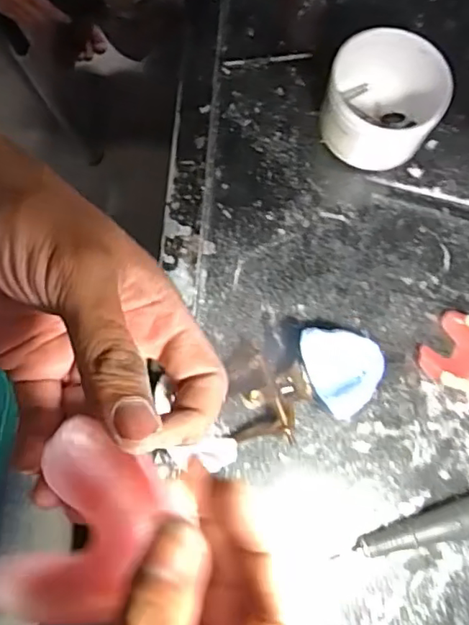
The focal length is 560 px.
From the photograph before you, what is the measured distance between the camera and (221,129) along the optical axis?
0.487 metres

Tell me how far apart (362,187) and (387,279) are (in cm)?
8.3

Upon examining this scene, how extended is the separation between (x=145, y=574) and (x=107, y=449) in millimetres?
45

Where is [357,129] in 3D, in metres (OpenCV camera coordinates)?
(0.095, -0.140, 0.438)

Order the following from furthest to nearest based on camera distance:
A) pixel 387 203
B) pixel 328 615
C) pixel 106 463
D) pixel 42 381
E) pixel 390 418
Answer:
1. pixel 387 203
2. pixel 390 418
3. pixel 328 615
4. pixel 42 381
5. pixel 106 463

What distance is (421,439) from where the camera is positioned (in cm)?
42.3

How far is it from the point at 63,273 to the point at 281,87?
37.9 cm

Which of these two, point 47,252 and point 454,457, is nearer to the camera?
point 47,252

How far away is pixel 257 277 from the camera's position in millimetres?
451

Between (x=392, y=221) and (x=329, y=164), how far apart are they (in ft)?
0.237

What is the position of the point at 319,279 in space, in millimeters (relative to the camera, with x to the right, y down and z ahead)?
(68, -26, 454)

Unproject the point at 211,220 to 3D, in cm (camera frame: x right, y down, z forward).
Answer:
(-1.9, -7.6, 46.6)

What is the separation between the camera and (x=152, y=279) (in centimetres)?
21.9

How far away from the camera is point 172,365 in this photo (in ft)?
0.737

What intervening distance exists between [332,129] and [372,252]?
4.11 inches

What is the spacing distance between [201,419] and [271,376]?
203mm

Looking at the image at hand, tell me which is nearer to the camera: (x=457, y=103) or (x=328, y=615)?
(x=328, y=615)

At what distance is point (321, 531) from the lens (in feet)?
1.318

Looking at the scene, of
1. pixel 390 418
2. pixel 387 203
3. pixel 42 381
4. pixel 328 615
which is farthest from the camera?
pixel 387 203

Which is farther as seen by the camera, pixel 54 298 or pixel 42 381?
pixel 42 381

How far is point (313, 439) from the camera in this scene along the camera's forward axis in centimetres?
41.9

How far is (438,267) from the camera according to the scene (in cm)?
46.1

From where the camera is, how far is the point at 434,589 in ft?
1.297
